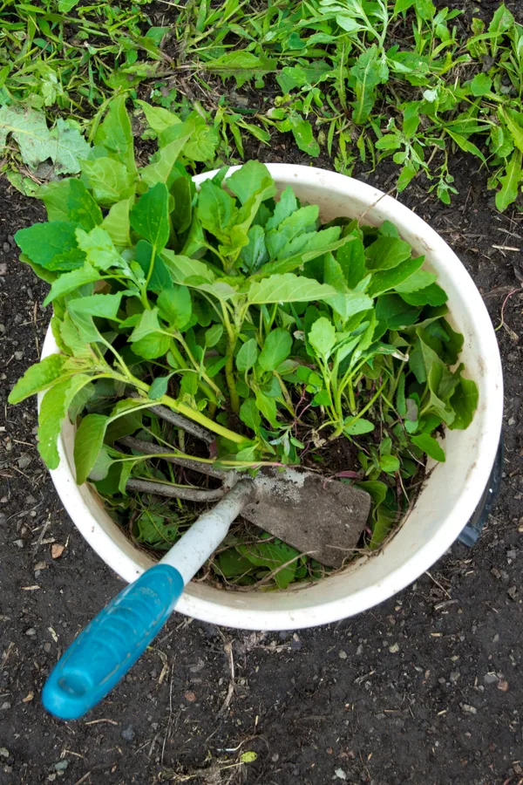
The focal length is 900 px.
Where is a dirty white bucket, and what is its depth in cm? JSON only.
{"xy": [437, 492], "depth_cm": 63.6}
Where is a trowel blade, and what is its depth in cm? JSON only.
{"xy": [309, 513], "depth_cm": 67.9}
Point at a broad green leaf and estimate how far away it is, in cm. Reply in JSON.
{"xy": [56, 416], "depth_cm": 53.6}
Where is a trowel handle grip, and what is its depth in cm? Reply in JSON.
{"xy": [112, 644], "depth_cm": 45.7}
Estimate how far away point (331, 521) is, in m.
0.674
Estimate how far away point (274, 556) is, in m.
0.681
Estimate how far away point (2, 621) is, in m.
0.822
